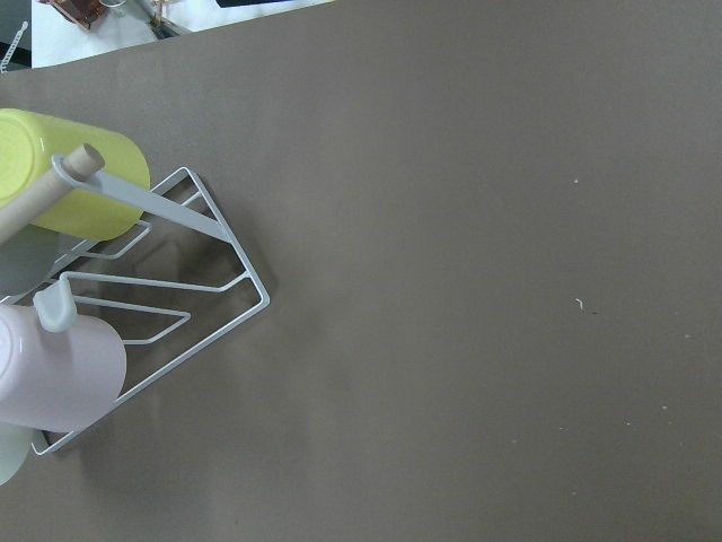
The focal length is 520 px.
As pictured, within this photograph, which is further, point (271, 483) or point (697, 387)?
point (271, 483)

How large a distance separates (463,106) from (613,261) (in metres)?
0.16

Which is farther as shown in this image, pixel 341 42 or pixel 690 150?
pixel 341 42

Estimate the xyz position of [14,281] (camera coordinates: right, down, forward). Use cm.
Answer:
(-22.4, 0.5, 33.8)

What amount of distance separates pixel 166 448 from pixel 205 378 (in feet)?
0.21

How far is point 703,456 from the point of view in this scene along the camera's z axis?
337mm

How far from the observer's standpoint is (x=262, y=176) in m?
0.42

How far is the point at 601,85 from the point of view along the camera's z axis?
376 millimetres

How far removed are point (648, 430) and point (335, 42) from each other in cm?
36.5

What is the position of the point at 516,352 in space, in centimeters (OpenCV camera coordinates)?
(10.8, 5.5, 36.7)

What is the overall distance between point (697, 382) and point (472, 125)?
233mm

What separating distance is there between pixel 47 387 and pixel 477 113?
0.33 meters

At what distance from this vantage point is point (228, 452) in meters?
0.40

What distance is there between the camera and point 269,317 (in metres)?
0.41

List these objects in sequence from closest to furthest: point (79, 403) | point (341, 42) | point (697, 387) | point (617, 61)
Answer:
point (79, 403) → point (697, 387) → point (617, 61) → point (341, 42)

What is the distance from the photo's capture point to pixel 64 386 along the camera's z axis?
0.967ft

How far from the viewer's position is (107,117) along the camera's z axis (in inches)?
17.97

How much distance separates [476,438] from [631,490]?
103 mm

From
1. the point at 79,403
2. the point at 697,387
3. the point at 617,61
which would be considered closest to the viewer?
the point at 79,403

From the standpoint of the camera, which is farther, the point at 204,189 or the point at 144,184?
the point at 204,189

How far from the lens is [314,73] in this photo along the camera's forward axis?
1.384 ft

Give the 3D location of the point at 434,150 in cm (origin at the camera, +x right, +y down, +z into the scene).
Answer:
(5.5, -9.3, 39.5)

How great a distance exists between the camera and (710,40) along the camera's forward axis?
14.35 inches
